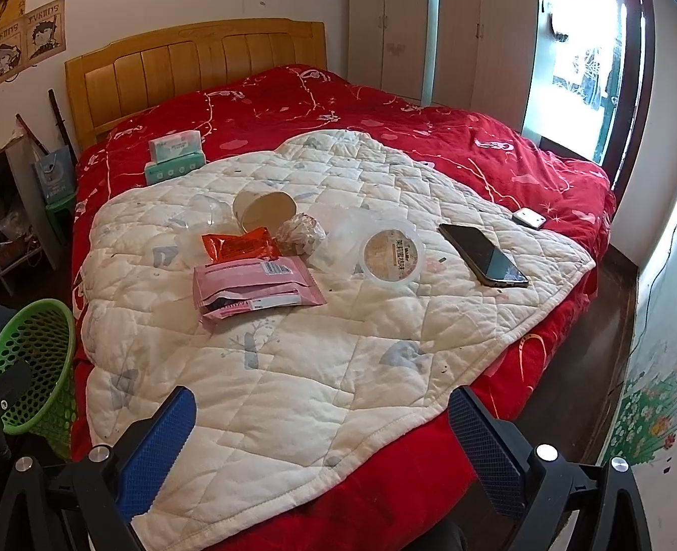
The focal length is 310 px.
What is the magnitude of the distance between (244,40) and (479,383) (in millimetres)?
2191

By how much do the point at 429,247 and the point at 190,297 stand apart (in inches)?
11.80

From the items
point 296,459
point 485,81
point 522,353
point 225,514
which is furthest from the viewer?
point 485,81

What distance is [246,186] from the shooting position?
0.57m

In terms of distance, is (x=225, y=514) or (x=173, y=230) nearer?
(x=225, y=514)

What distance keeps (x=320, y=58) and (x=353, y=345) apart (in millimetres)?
2356

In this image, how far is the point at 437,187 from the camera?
612 millimetres

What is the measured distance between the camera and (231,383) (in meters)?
0.23

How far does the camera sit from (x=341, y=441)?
0.675 feet

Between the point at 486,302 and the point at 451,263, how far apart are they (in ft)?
0.24

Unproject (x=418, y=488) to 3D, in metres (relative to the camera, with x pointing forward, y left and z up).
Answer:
(0.172, -0.058, -0.145)

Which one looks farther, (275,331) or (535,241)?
(535,241)

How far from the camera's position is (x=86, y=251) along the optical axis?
1.710 ft

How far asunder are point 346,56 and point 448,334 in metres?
2.60

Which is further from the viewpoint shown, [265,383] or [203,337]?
[203,337]

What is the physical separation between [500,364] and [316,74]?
1.93 metres

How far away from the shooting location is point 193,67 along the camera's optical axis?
142.0 cm

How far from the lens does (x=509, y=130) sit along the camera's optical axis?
4.028ft

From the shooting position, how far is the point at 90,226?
606mm

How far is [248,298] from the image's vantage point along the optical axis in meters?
0.29

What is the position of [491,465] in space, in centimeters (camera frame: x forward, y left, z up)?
(7.0, -4.6, -5.4)

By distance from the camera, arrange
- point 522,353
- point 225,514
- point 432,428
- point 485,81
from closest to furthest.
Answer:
point 225,514 < point 432,428 < point 522,353 < point 485,81

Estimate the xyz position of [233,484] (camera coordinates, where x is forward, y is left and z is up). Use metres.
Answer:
(0.155, 0.065, -0.131)
